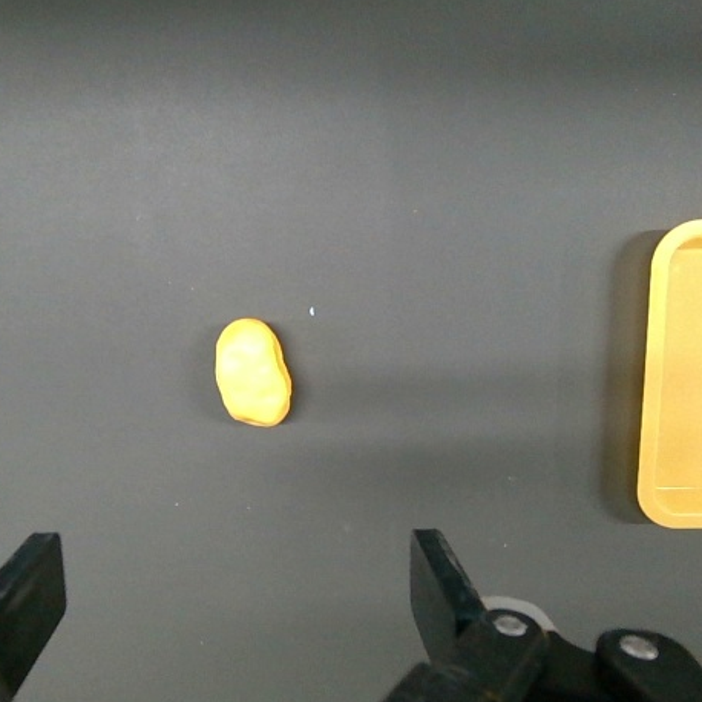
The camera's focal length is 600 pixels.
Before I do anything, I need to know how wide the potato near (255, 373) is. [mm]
62 millimetres
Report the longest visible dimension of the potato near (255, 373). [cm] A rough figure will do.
9 centimetres
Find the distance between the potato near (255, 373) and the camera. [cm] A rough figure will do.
48 centimetres
